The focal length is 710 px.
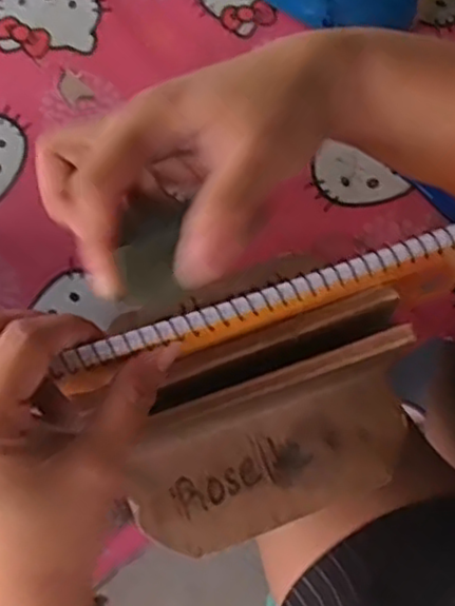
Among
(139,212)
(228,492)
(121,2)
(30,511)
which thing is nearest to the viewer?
(30,511)

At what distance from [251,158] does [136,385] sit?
0.334ft

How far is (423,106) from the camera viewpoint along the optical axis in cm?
31.4

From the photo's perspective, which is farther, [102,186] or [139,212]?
[139,212]

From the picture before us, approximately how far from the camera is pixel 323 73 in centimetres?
29.5

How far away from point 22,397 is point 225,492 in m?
0.228

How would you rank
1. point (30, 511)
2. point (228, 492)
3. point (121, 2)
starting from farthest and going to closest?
point (121, 2) > point (228, 492) > point (30, 511)

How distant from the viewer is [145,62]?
1.846 feet

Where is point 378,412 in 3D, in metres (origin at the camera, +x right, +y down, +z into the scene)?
(0.102, 0.074, 0.474)

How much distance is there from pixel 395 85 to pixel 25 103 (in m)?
0.342

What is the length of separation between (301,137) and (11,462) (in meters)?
0.170

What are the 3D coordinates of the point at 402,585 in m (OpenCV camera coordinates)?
(0.113, 0.182, 0.455)

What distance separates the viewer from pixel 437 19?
556mm

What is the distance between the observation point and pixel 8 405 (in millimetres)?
269

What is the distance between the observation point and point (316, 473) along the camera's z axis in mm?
471

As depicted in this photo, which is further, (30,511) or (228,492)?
(228,492)

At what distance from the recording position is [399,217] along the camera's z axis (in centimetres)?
51.4

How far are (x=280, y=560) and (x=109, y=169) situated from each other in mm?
344

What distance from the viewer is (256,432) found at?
47.9 centimetres

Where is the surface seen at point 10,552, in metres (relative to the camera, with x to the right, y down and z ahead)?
(-0.079, 0.091, 0.272)

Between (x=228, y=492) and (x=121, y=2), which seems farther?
(x=121, y=2)

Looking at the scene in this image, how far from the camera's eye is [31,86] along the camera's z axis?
1.832ft

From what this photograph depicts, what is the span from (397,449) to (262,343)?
154mm
